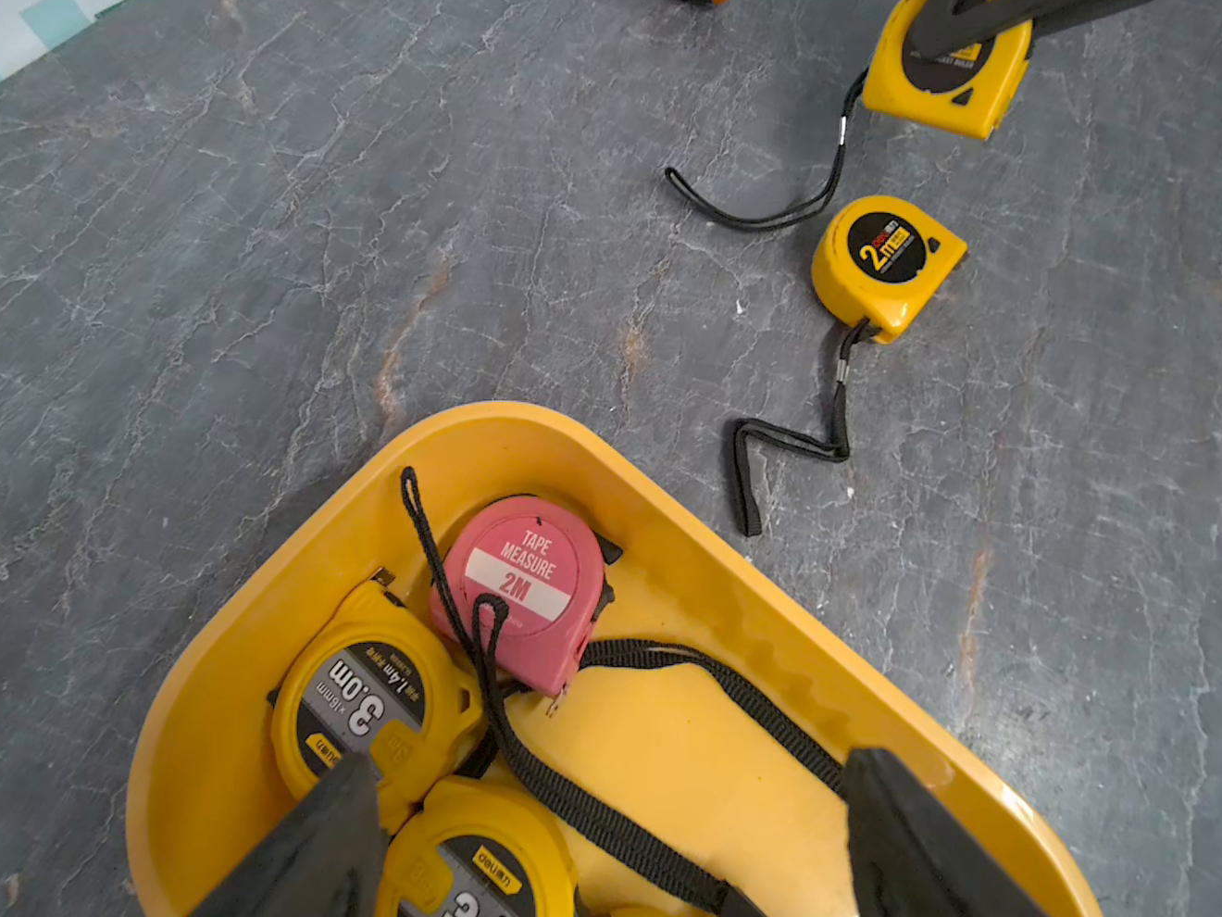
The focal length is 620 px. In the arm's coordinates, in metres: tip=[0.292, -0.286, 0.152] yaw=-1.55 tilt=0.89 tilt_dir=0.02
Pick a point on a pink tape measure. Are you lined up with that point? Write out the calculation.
Pink tape measure: pixel (530, 556)
Where the gripper would land if lowered vertically: (607, 762)
Offset right in the picture ≈ -0.027 m
Offset up in the picture ≈ 0.064 m
Picture right, in the arm's axes = (cos(yaw), sin(yaw)) = (cos(-1.55), sin(-1.55)) = (0.021, -1.000)
Picture up, in the arm's axes = (-sin(yaw), cos(yaw)) = (1.000, 0.021)
Move = offset right × picture right + offset up × picture up = -0.027 × (0.021, -1.000) + 0.064 × (1.000, 0.021) = (0.063, 0.028) m
Target = tip + move = (0.292, -0.286) + (0.063, 0.028) = (0.355, -0.258) m
Length of the move = √(0.063² + 0.028²) = 0.069 m
Lined up (within 0.02 m)? 0.069 ≥ 0.02, so no
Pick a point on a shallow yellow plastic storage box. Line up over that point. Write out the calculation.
Shallow yellow plastic storage box: pixel (647, 733)
Where the gripper would land if lowered vertically: (607, 762)
Offset right in the picture ≈ 0.015 m
Offset up in the picture ≈ 0.010 m
Picture right, in the arm's axes = (cos(yaw), sin(yaw)) = (cos(-1.55), sin(-1.55)) = (0.021, -1.000)
Picture up, in the arm's axes = (-sin(yaw), cos(yaw)) = (1.000, 0.021)
Move = offset right × picture right + offset up × picture up = 0.015 × (0.021, -1.000) + 0.010 × (1.000, 0.021) = (0.010, -0.015) m
Target = tip + move = (0.292, -0.286) + (0.010, -0.015) = (0.302, -0.301) m
Length of the move = √(0.010² + (-0.015)²) = 0.018 m
Lined up already (within 0.02 m)? 0.018 < 0.02, so yes
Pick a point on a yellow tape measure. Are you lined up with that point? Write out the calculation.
Yellow tape measure: pixel (376, 691)
Where the gripper would land if lowered vertically: (607, 762)
Offset right in the picture ≈ -0.073 m
Offset up in the picture ≈ 0.021 m
Picture right, in the arm's axes = (cos(yaw), sin(yaw)) = (cos(-1.55), sin(-1.55)) = (0.021, -1.000)
Picture up, in the arm's axes = (-sin(yaw), cos(yaw)) = (1.000, 0.021)
Move = offset right × picture right + offset up × picture up = -0.073 × (0.021, -1.000) + 0.021 × (1.000, 0.021) = (0.019, 0.073) m
Target = tip + move = (0.292, -0.286) + (0.019, 0.073) = (0.311, -0.213) m
Length of the move = √(0.019² + 0.073²) = 0.075 m
Lined up (within 0.02 m)? 0.075 ≥ 0.02, so no
